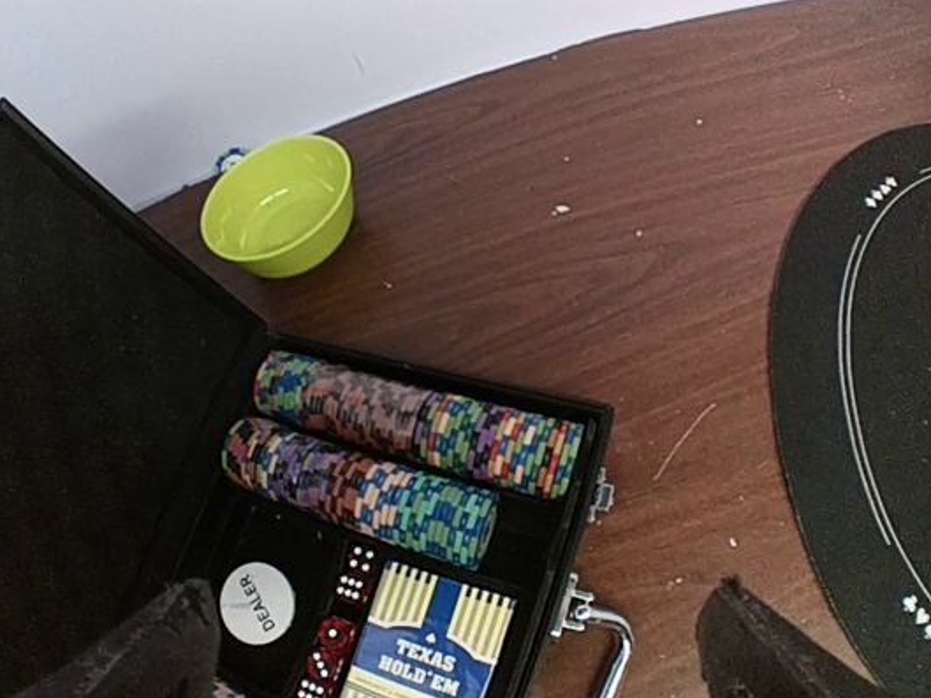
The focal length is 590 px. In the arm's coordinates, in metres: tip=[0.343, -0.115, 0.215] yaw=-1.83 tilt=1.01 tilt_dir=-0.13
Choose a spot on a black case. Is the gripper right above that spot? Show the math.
Black case: pixel (65, 368)
Going straight down, the gripper lands at: (537, 643)
Gap right in the image ≈ -0.218 m
Gap up in the image ≈ 0.110 m
Image right, in the arm's axes = (cos(yaw), sin(yaw)) = (cos(-1.83), sin(-1.83)) = (-0.256, -0.967)
Image up, in the arm's axes = (-sin(yaw), cos(yaw)) = (0.967, -0.256)
Move = gap right × image right + gap up × image up = -0.218 × (-0.256, -0.967) + 0.110 × (0.967, -0.256) = (0.162, 0.183) m
New position = tip + move = (0.343, -0.115) + (0.162, 0.183) = (0.505, 0.068) m
Distance to move = √(0.162² + 0.183²) = 0.244 m
Lined up (within 0.02 m)? 0.244 ≥ 0.02, so no
